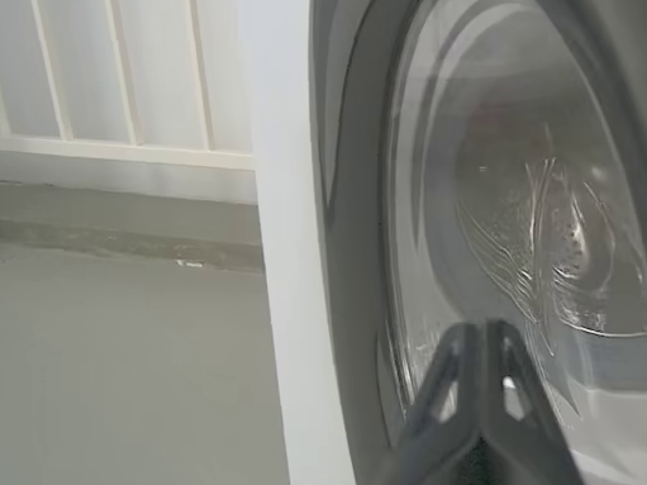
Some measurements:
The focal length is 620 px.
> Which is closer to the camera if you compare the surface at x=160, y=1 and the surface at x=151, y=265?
surface at x=160, y=1
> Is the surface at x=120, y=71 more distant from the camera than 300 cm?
No
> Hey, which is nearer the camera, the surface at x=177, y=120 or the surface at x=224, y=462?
surface at x=224, y=462
